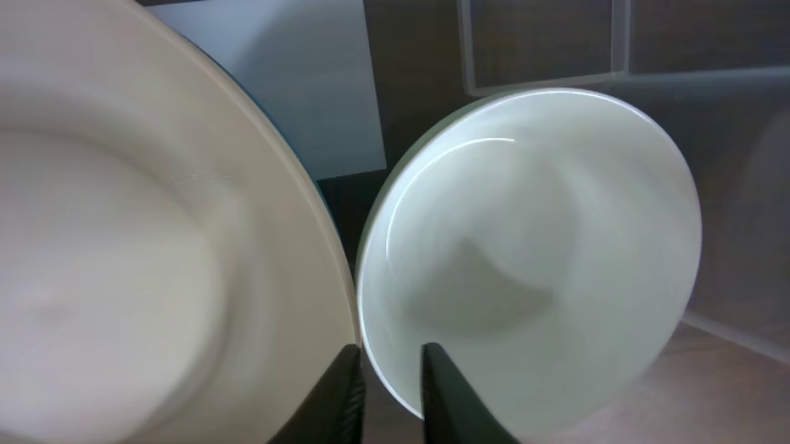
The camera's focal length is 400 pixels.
(1) Would the cream bowl at x=124, y=247 remain out ahead of the end effector after it moves 10 centimetres forward?
a) No b) Yes
Solution: a)
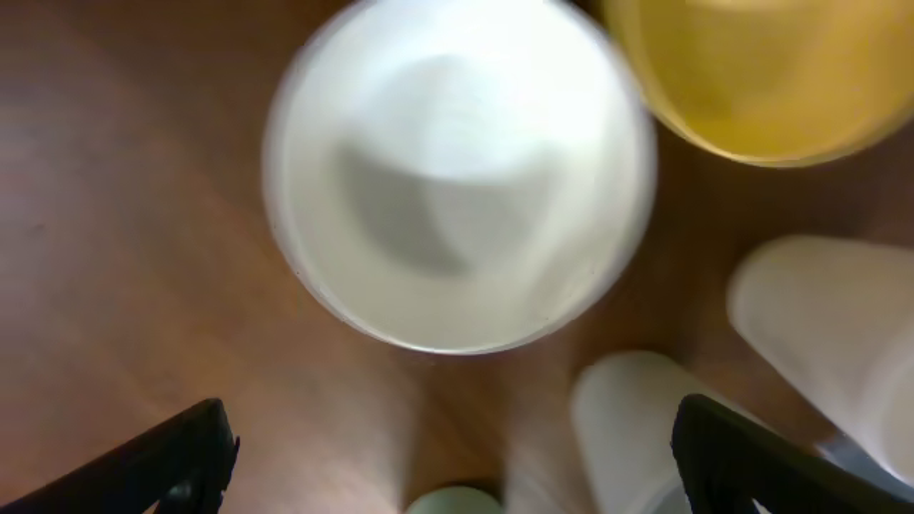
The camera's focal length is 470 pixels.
(2) Would the white bowl at x=457, y=170 remain out ahead of the end effector after it moves 30 centimetres forward?
a) No b) Yes
Solution: a)
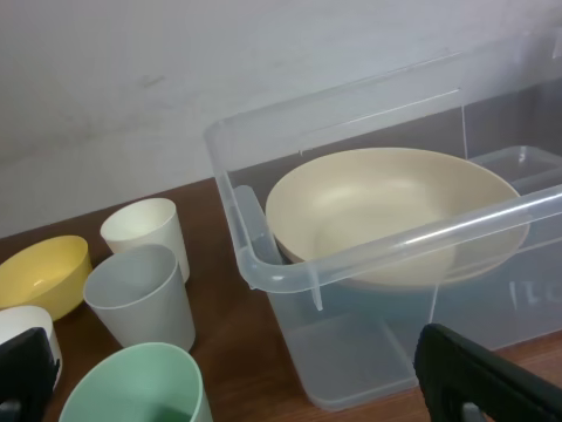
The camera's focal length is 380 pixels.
(3) Would the teal cup at x=138, y=387 remain out ahead of the end effector after it moves 4.2 centimetres forward?
a) Yes b) No
Solution: a)
